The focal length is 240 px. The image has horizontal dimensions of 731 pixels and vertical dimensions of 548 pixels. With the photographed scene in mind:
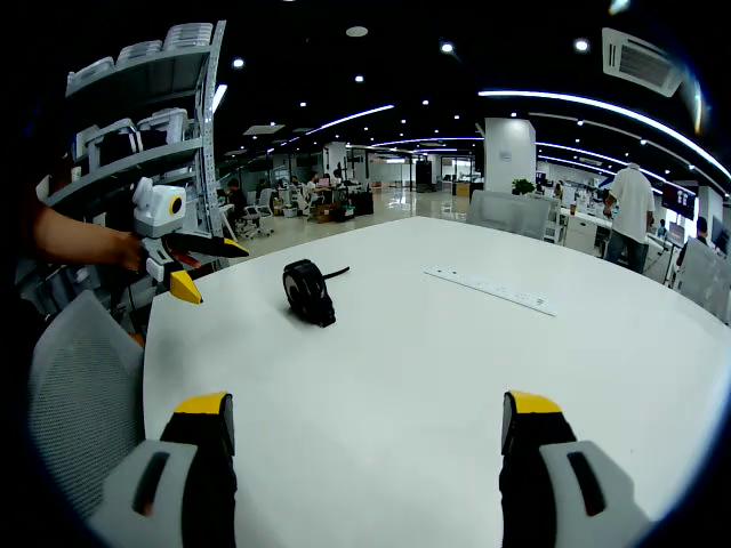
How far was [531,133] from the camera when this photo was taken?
3.594 m

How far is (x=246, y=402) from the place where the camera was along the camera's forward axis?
0.719ft

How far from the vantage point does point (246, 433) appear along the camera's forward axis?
183mm

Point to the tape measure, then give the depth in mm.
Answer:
(308, 292), 345 mm

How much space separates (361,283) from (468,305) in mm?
212

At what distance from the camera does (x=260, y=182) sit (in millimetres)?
5211

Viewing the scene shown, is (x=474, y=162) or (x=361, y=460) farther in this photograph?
(x=474, y=162)

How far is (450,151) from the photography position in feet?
16.997

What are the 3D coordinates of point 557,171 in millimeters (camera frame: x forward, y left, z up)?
(4462, -5003, 2941)

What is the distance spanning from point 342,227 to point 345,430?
4185mm

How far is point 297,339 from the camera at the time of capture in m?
0.327

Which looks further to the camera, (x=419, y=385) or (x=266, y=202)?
(x=266, y=202)

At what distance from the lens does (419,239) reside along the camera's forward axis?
76.7 cm

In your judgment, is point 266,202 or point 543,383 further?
point 266,202

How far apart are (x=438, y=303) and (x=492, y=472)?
0.969 ft

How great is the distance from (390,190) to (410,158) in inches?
40.82

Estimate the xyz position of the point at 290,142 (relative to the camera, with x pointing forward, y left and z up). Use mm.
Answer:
(5279, 2053, 3642)

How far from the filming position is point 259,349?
0.993ft
